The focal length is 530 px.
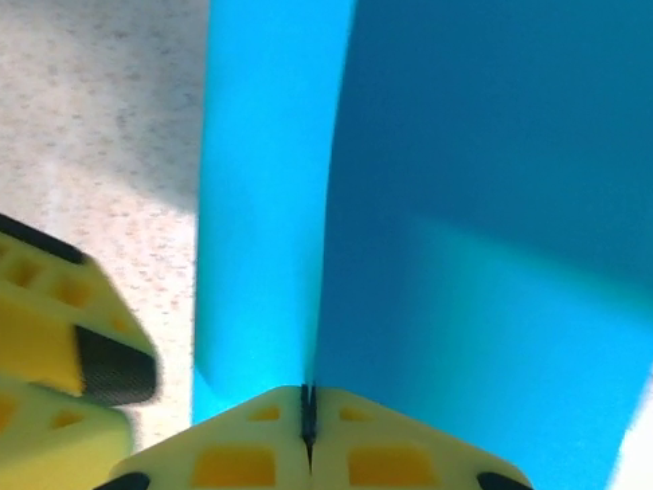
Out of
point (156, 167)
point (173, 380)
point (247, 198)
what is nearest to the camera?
point (247, 198)

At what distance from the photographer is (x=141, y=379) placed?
0.425 ft

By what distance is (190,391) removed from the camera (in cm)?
21.8

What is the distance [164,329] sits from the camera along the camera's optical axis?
0.724 feet

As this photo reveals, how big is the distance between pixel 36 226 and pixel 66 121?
0.249 feet

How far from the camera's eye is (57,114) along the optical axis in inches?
9.73

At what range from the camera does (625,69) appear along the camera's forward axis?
98 millimetres

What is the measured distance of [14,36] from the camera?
10.36 inches

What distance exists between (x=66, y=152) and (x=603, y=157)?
0.233 metres

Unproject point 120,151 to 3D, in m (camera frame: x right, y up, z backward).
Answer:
(-0.087, 0.040, -0.217)

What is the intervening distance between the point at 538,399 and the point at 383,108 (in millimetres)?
77

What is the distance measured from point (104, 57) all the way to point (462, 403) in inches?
7.47

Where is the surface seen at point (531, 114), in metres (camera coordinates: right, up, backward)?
(0.042, 0.027, -0.109)

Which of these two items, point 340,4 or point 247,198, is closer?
point 340,4

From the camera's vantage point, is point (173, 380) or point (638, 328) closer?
point (638, 328)

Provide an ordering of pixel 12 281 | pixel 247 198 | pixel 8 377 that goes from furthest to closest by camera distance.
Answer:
1. pixel 247 198
2. pixel 12 281
3. pixel 8 377

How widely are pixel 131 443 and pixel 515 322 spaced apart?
0.088 meters

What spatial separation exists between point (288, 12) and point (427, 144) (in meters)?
0.056

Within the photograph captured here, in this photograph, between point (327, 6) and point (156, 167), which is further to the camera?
point (156, 167)

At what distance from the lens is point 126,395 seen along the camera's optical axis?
0.132m

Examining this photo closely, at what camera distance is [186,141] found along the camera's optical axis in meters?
0.187

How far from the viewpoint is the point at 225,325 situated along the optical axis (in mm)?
190

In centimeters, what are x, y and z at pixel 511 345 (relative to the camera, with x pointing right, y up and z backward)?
(4.2, -2.3, -12.3)
